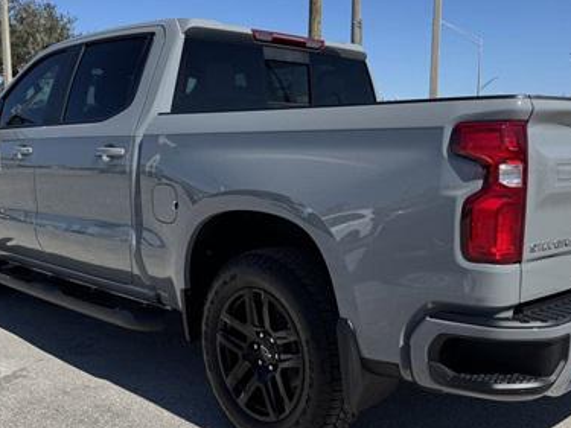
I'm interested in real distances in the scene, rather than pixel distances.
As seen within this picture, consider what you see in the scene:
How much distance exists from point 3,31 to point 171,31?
2157cm

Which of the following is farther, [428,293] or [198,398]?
[198,398]

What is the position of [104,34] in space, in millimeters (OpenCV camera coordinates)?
(-1099, -1091, 4287)

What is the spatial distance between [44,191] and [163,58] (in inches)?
50.4

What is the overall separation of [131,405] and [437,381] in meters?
1.91

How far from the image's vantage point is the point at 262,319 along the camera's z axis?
10.3 ft

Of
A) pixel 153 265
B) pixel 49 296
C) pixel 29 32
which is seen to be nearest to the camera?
pixel 153 265

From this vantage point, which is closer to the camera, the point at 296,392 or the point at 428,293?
the point at 428,293

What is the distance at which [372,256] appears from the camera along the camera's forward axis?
8.55ft

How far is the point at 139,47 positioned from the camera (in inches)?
158

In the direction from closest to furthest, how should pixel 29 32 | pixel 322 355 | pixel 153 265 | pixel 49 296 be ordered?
pixel 322 355, pixel 153 265, pixel 49 296, pixel 29 32

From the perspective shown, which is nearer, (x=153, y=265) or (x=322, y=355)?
(x=322, y=355)

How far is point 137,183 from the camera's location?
3675mm

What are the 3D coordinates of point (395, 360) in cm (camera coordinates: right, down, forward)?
(41, 54, 260)

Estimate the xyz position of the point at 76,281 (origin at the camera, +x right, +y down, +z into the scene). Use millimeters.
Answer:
(-1286, 413, 4363)

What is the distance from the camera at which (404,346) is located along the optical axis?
254cm

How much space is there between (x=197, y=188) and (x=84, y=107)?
1.36 m

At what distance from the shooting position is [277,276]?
2.95m

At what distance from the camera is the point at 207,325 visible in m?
3.38

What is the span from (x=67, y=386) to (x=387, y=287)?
2284mm

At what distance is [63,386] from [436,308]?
247 cm

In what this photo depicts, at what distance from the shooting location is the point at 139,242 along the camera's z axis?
146 inches

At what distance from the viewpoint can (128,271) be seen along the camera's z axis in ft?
12.7
